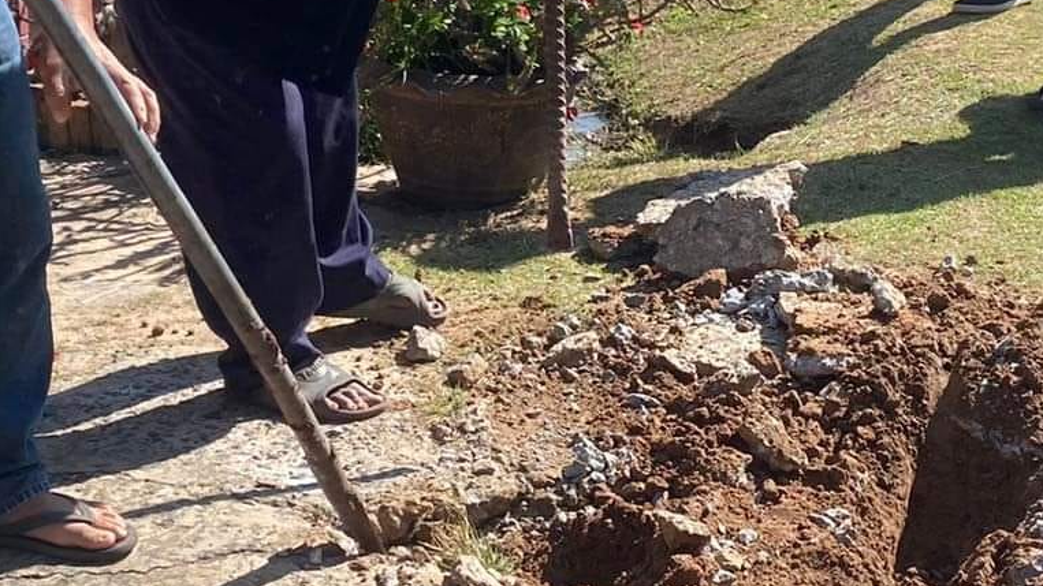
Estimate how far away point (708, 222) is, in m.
4.64
